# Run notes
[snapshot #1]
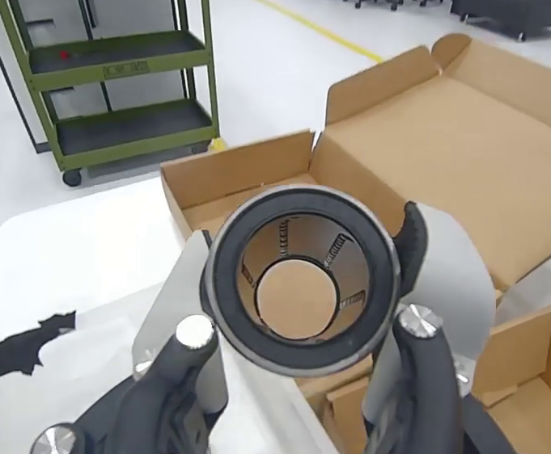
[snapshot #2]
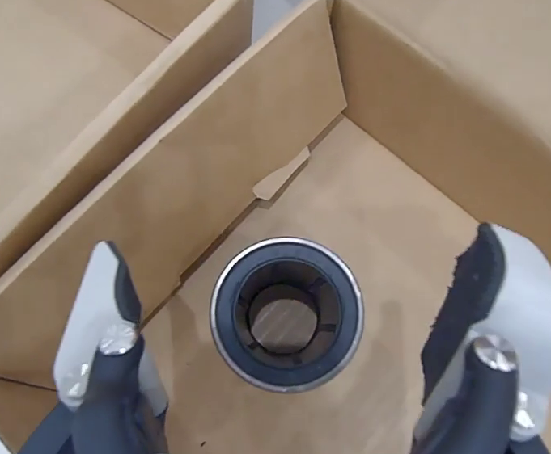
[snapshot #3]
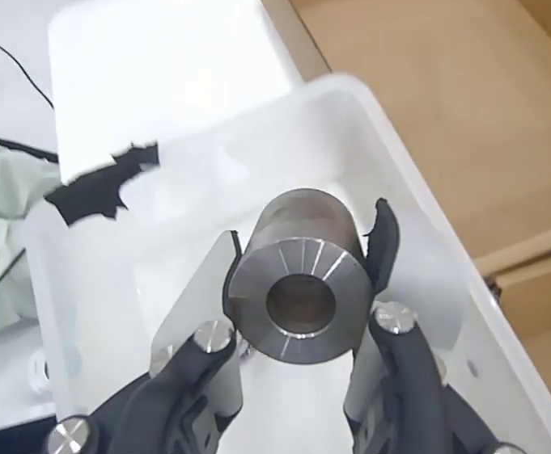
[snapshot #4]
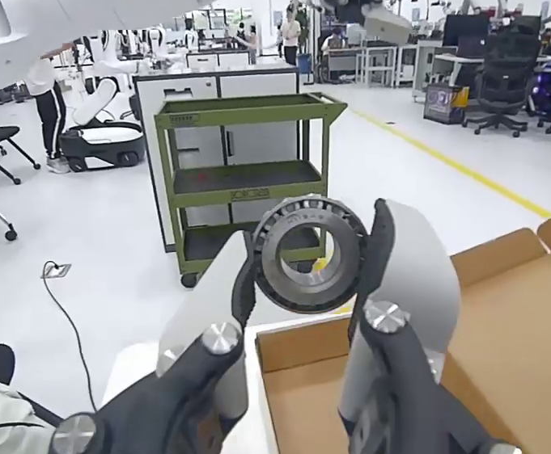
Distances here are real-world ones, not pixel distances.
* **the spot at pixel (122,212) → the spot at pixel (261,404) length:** 209 centimeters
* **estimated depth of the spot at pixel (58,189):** 274 centimeters
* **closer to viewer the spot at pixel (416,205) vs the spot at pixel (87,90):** the spot at pixel (416,205)
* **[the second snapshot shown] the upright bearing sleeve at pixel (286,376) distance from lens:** 12 centimeters
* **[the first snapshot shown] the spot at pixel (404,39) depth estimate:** 267 centimeters
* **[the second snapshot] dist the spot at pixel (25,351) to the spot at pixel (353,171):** 17 centimeters
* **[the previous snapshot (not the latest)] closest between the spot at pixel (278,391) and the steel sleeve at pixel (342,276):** the steel sleeve at pixel (342,276)
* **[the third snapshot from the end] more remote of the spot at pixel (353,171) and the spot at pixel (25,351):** the spot at pixel (353,171)
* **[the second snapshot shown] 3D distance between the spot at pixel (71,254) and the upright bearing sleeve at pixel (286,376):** 9 centimeters
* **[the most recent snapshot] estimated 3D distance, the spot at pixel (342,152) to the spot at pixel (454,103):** 132 centimeters
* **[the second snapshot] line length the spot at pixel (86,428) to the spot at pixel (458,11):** 17 centimeters
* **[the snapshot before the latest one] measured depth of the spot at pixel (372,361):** 9 centimeters
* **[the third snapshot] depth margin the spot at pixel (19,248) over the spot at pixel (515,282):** 31 centimeters
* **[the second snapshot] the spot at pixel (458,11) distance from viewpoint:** 14 centimeters
